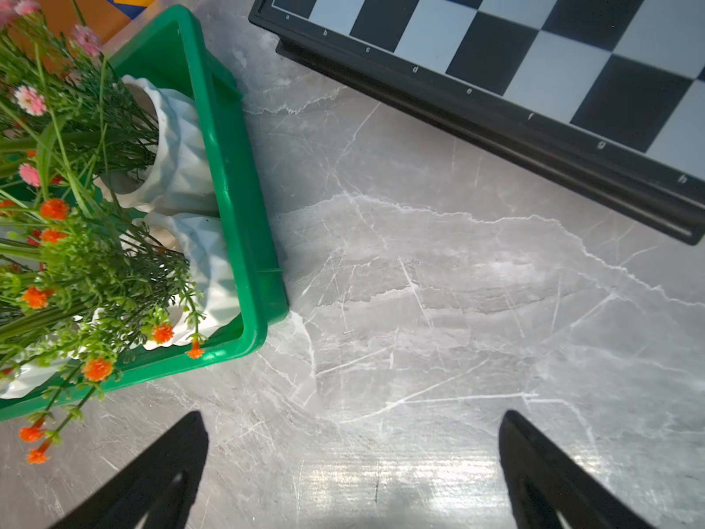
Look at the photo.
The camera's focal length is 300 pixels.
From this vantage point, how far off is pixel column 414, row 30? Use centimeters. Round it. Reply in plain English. 18 cm, roughly.
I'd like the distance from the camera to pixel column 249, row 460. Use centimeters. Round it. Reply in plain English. The camera is 27 cm from pixel column 249, row 460.
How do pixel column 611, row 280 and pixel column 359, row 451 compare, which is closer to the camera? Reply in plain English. Going with pixel column 611, row 280.
